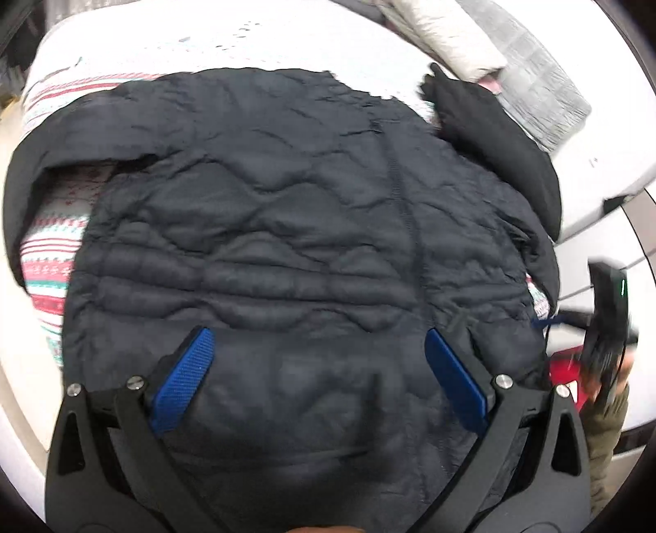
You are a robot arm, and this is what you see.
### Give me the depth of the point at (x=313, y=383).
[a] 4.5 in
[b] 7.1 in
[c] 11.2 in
a

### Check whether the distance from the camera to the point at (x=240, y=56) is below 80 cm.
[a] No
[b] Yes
b

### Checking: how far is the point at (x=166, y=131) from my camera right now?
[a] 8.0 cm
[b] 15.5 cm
b

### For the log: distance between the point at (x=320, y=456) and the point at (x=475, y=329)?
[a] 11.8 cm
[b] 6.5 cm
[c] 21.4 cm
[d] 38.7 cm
c

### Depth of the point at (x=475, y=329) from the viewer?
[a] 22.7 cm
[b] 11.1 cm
a

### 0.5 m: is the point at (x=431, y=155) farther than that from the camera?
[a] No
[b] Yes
a

